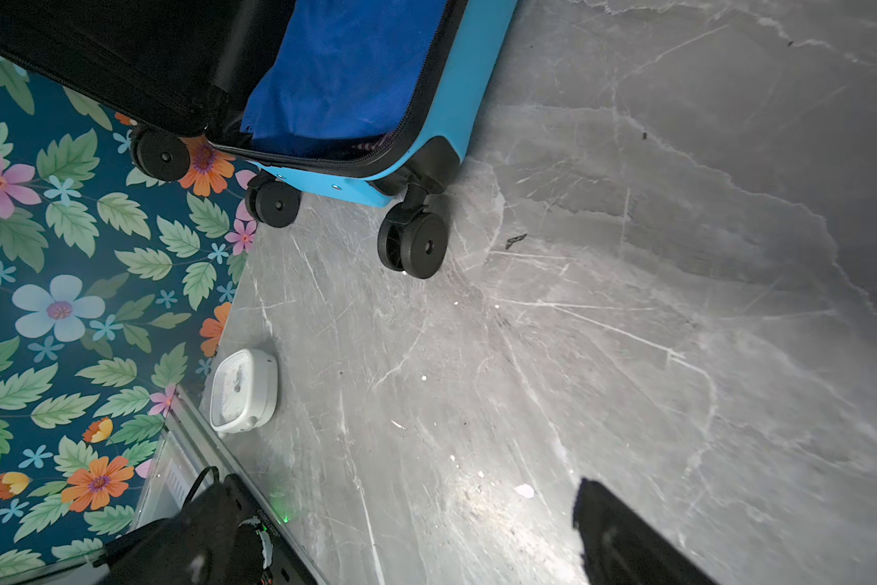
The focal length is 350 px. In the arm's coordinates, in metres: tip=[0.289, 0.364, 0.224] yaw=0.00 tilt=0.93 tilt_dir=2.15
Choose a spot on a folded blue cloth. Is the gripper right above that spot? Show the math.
Folded blue cloth: pixel (345, 58)
Spot straight below the gripper: (565, 437)
Gap right in the picture ≈ -0.167 m
Gap up in the picture ≈ 0.368 m
Picture right, in the arm's axes = (cos(yaw), sin(yaw)) = (cos(0.00), sin(0.00)) = (1.000, 0.000)
Picture up, in the arm's axes = (-sin(yaw), cos(yaw)) = (0.000, 1.000)
Move = gap right × picture right + gap up × picture up = -0.167 × (1.000, 0.000) + 0.368 × (0.000, 1.000) = (-0.167, 0.368) m
Target = tip + move = (0.289, 0.364) + (-0.167, 0.368) = (0.122, 0.732) m
Length of the move = √((-0.167)² + 0.368²) = 0.404 m
Lined up (within 0.02 m)? 0.404 ≥ 0.02, so no
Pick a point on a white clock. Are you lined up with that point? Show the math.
White clock: pixel (242, 390)
Spot straight below the gripper: (565, 437)
Gap right in the picture ≈ -0.351 m
Gap up in the picture ≈ 0.037 m
Picture right, in the arm's axes = (cos(yaw), sin(yaw)) = (cos(0.00), sin(0.00)) = (1.000, 0.000)
Picture up, in the arm's axes = (-sin(yaw), cos(yaw)) = (0.000, 1.000)
Move = gap right × picture right + gap up × picture up = -0.351 × (1.000, 0.000) + 0.037 × (0.000, 1.000) = (-0.351, 0.037) m
Target = tip + move = (0.289, 0.364) + (-0.351, 0.037) = (-0.062, 0.401) m
Length of the move = √((-0.351)² + 0.037²) = 0.353 m
Lined up (within 0.02 m)? 0.353 ≥ 0.02, so no
